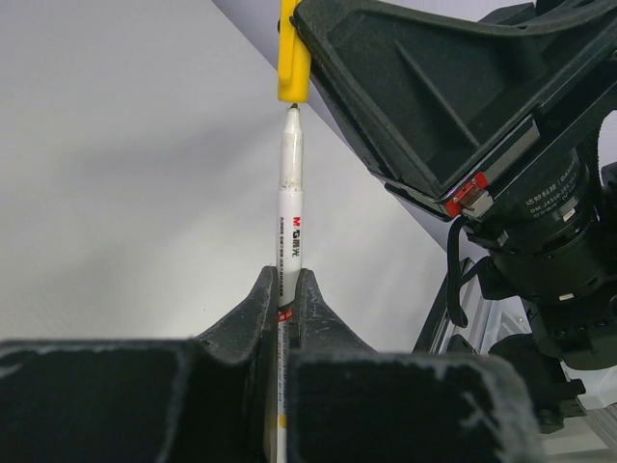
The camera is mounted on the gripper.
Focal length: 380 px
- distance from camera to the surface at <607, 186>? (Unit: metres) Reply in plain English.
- Its depth is about 0.193 m.
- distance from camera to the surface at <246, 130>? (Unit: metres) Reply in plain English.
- Its depth is about 0.522 m.
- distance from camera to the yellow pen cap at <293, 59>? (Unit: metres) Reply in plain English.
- Its depth is about 0.127 m.
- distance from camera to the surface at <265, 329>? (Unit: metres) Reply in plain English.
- Its depth is about 0.087 m.
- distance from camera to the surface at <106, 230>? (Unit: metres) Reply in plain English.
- Its depth is about 0.336 m.
